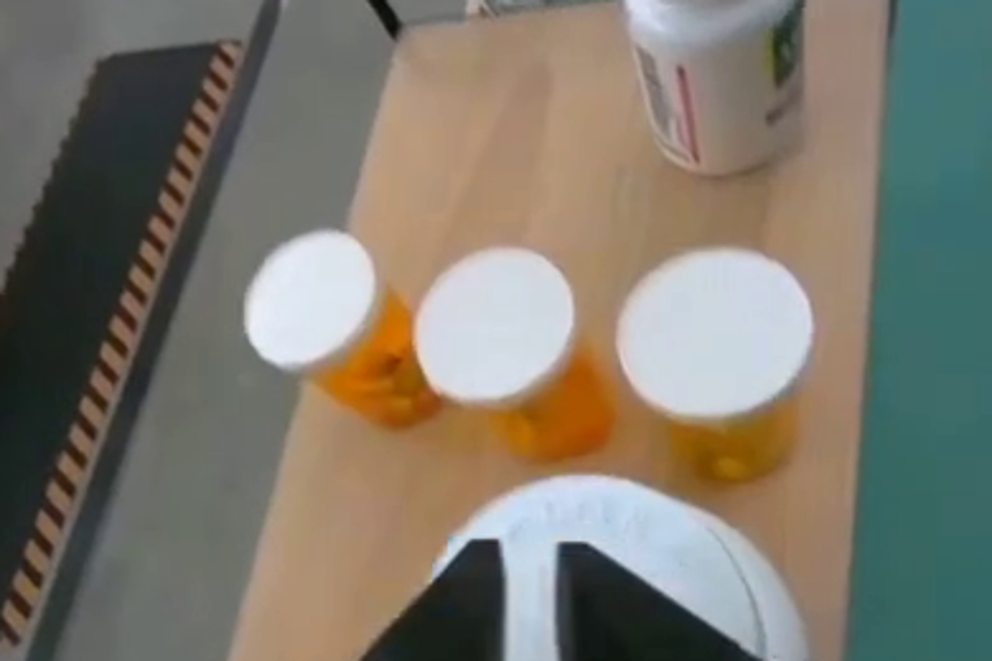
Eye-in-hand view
Suppose the image is mirrored top-to-bottom; is the white cap at (716, 324) then positioned higher in it than the white bottle at (716, 16)? Yes
Which half of a mirrored copy of this photo contains the white bottle at (716, 16), left or right? Left
Which side should I shove the white cap at (716, 324) from, left or right, so it slides out of the frame across the more distant side edge? Right
